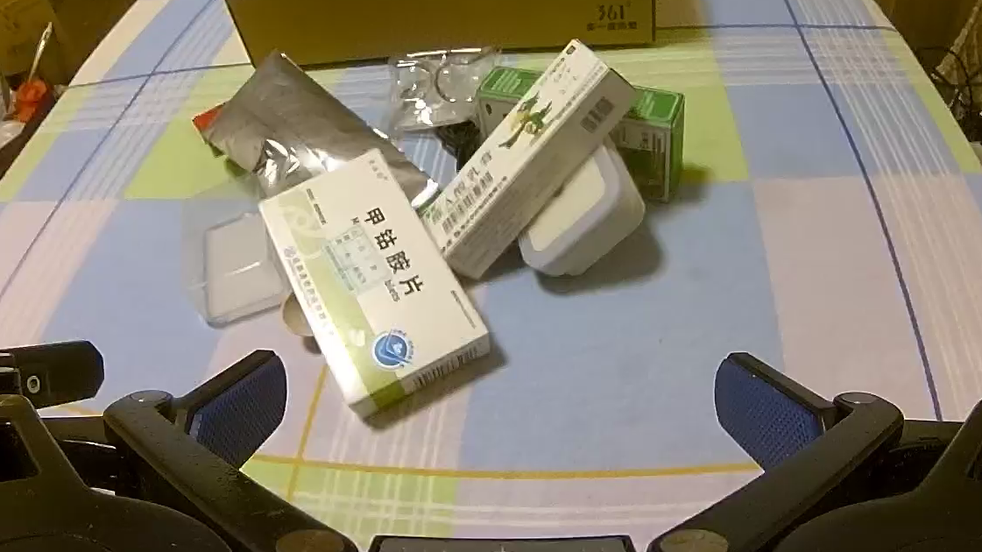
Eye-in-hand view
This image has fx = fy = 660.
How long would the white lidded tub be if I held it up to a ruler? -> 7 centimeters
Give a pixel on the silver foil pouch, and its distance along the optical axis in cm. -> (x=302, y=125), 39 centimeters
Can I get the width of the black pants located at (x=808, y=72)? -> Not in view
Point to the checked tablecloth. -> (x=766, y=208)
Hey, how wide's the white-green medicine box located at (x=377, y=283)? -> 7 centimeters
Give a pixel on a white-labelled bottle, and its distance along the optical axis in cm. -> Can't see any white-labelled bottle
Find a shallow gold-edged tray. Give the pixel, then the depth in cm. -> Not in the image
